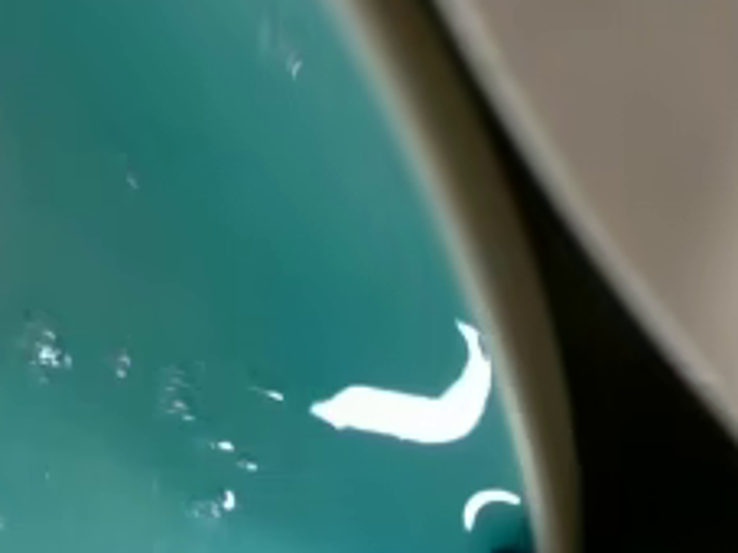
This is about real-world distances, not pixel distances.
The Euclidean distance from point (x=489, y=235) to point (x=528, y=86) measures 13 mm.
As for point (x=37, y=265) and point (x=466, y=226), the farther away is point (x=37, y=265).
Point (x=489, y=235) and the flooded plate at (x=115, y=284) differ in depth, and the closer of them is point (x=489, y=235).
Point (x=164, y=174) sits 102 mm from the camera.
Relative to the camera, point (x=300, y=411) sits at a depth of 104 mm.
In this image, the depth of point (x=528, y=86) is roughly 77 mm.
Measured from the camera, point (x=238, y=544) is 116 mm away.
